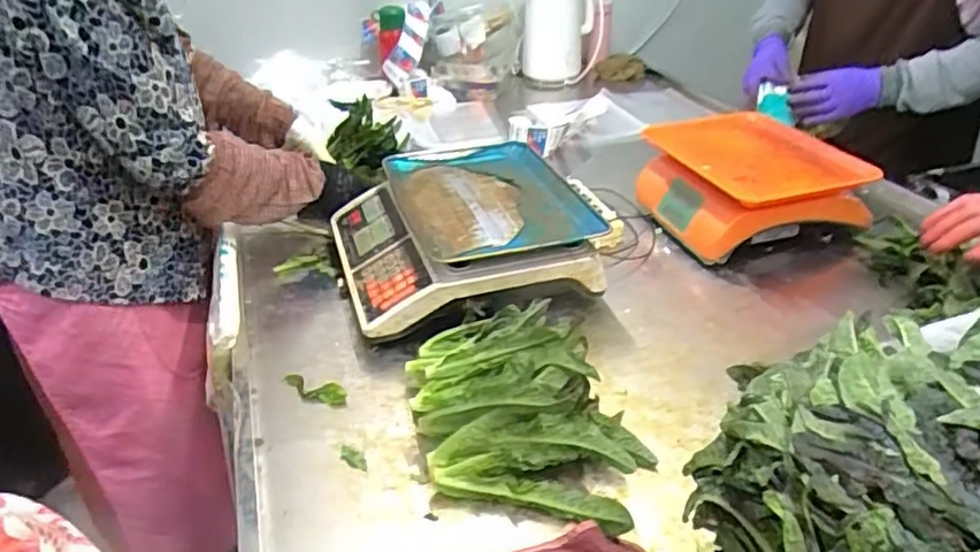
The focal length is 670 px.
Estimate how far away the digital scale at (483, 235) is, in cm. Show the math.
Edges: (344, 279), (609, 222)
True size ≈ 38.6 cm
Size in the image = sqrt((609 - 344)^2 + (279 - 222)^2) = 271 px
Depth = focal length * true size / size in the image = 670 * 38.6 / 271 = 95.4 cm
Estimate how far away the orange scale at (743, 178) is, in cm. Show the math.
Edges: (640, 206), (878, 168)
True size ≈ 37.5 cm
Size in the image = sqrt((878 - 640)^2 + (206 - 168)^2) = 241 px
Depth = focal length * true size / size in the image = 670 * 37.5 / 241 = 104.3 cm
